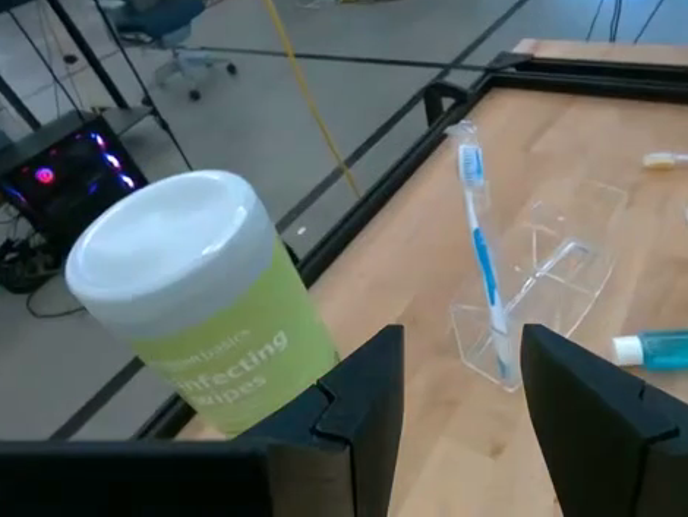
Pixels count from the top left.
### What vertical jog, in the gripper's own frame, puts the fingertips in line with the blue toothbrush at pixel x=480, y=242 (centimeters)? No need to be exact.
Down by 6 cm

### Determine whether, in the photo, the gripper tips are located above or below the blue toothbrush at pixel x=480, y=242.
Below

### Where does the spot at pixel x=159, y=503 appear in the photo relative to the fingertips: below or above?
Below

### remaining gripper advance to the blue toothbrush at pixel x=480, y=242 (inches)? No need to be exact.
10 in

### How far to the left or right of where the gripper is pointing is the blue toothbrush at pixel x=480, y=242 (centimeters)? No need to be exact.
Right by 4 cm

